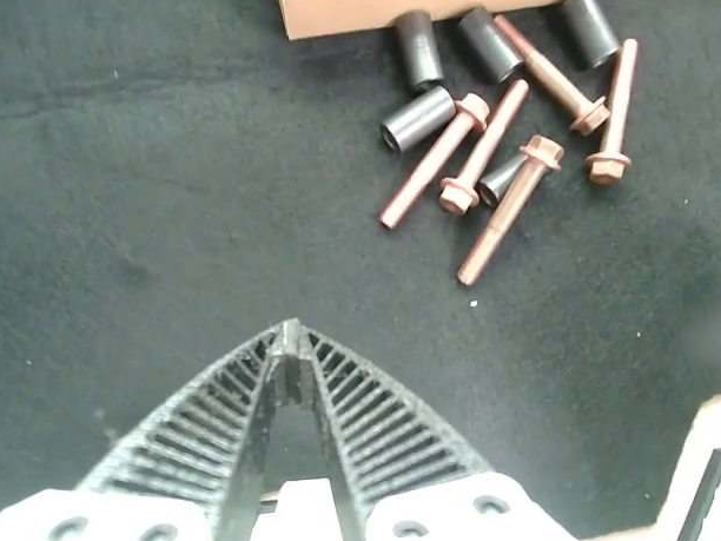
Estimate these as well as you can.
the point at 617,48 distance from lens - 10.1in.
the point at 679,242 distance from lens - 10.3in.
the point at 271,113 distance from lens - 9.7in.
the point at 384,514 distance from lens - 3.0in.
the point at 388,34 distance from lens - 10.0in.
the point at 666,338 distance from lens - 10.2in.
